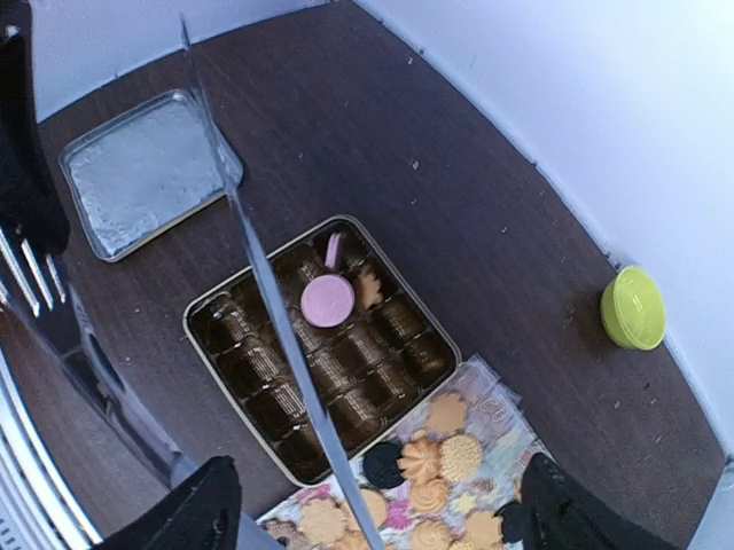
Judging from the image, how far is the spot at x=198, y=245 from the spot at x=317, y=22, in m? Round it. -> 0.43 m
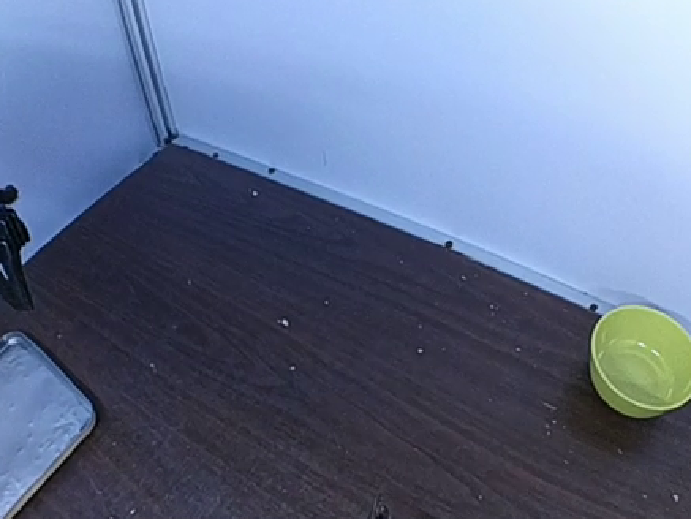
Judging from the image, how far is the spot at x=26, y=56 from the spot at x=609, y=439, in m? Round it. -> 0.78 m
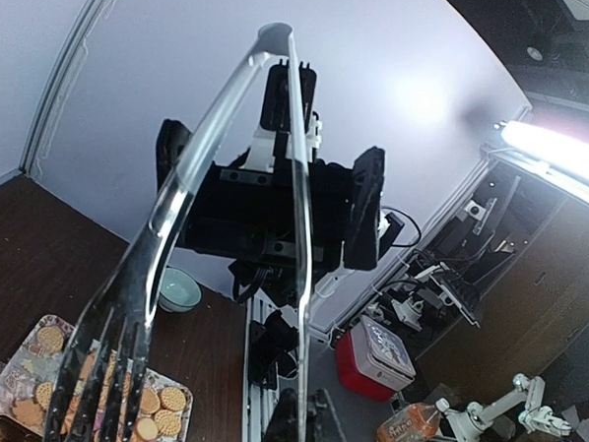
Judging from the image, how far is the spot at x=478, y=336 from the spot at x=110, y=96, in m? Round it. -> 3.12 m
